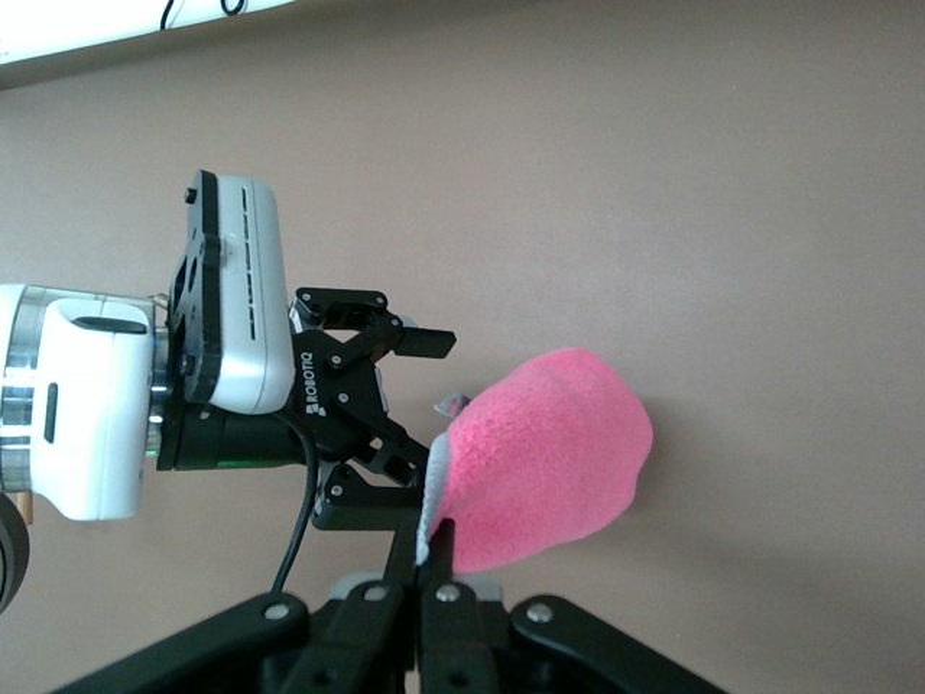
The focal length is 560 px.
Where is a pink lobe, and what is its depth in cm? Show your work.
Location: (542, 472)
Endpoints: (494, 384), (551, 545)
Size in pixels = √((551 - 494)² + (545 - 384)²) = 171 px
Physical size ≈ 6.4 cm
Distance from the camera = focal length · physical size / size in pixels = 560 · 6.4 / 171 = 21.0 cm
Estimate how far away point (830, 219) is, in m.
0.453
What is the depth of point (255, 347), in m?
0.260
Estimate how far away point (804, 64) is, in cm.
46.6
